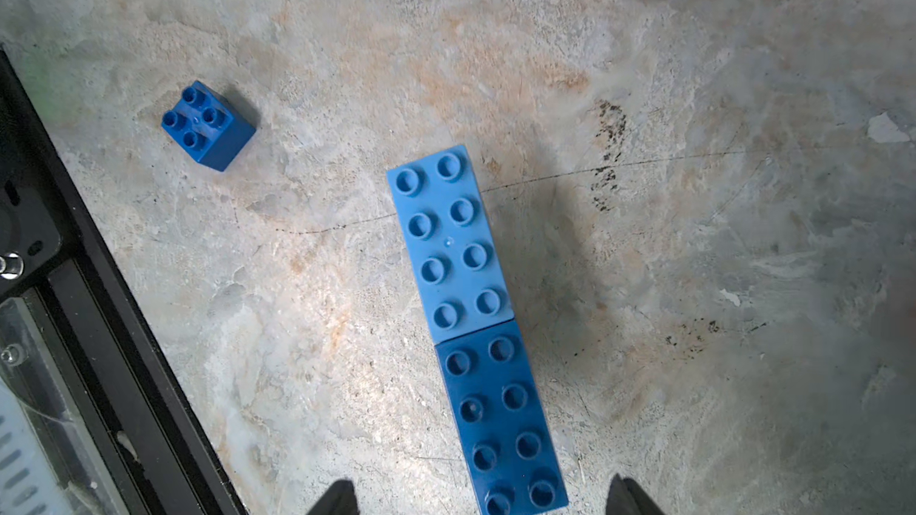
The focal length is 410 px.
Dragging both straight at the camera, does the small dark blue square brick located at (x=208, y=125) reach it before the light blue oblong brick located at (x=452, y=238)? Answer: no
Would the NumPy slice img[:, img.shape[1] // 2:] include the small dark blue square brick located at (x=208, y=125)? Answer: no
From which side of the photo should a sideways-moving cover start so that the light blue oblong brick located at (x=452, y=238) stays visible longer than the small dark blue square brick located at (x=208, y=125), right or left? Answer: left
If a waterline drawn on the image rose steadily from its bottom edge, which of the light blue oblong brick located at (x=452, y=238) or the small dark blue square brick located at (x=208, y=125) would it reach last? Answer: the small dark blue square brick
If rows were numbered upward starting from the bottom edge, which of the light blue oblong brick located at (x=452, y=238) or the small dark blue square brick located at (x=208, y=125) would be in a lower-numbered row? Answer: the light blue oblong brick
